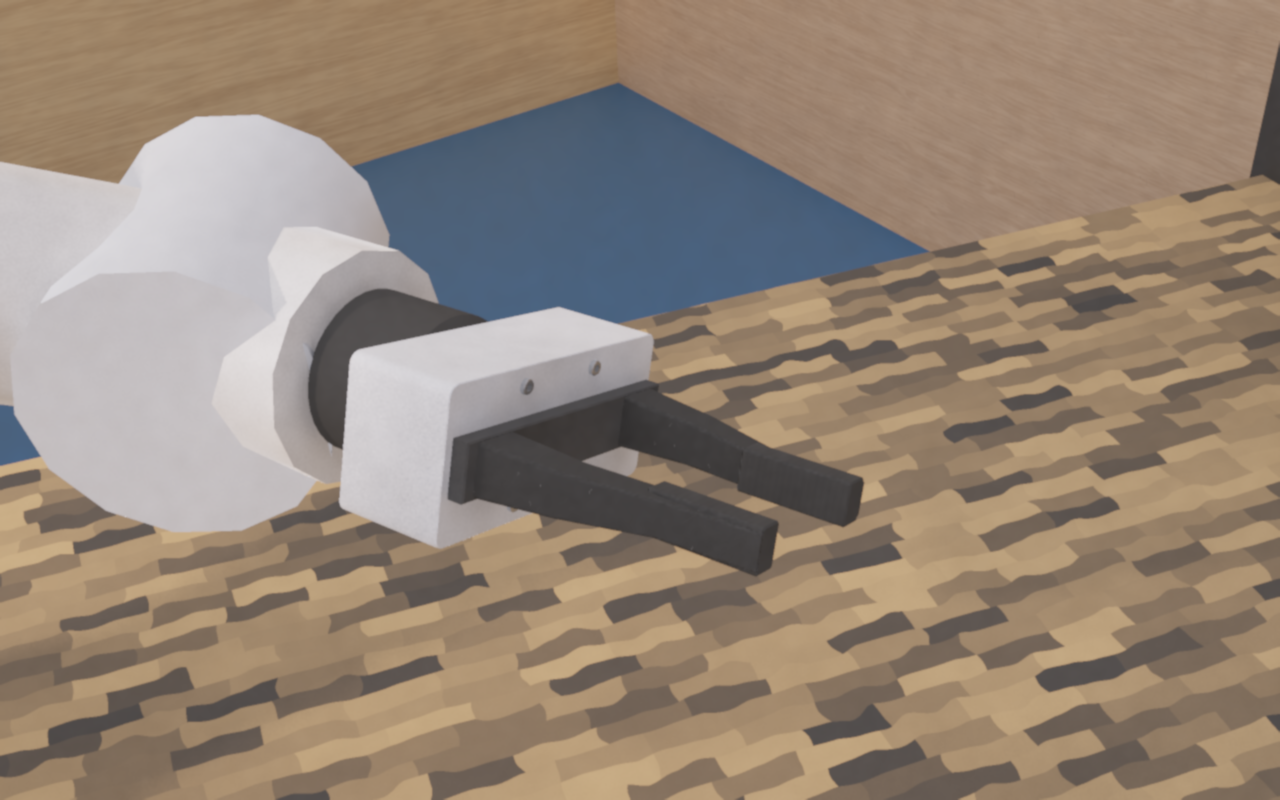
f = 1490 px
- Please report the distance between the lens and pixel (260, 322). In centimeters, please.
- 45.9 cm.
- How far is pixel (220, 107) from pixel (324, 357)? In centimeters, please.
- 264.1 cm.
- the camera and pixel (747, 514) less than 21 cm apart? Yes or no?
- No.
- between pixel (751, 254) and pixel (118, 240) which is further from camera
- Pixel (751, 254).
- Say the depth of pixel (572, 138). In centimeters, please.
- 324.6 cm.
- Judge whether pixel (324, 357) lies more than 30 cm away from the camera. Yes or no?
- Yes.
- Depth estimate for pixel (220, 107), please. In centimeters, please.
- 293.7 cm.
